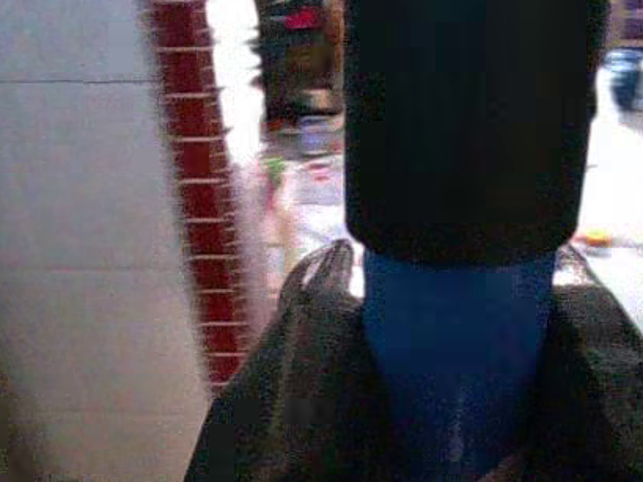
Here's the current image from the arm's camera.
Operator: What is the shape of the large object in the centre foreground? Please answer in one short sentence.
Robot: The object is roughly cylindrical.
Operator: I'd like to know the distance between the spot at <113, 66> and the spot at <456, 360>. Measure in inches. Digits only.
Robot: 25.7
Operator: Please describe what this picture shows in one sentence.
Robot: The picture shows a large black and blue cylindrical object with dark material around its lower part, beside a pale tiled wall edged with red tiles, with a bright, blurred, cluttered area in the background.
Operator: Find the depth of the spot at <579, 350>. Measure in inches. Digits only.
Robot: 2.5
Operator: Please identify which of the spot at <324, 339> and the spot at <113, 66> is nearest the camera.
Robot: spot at <324, 339>
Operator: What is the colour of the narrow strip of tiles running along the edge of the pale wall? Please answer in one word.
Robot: Red
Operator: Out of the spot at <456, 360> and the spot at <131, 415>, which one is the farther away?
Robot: spot at <131, 415>
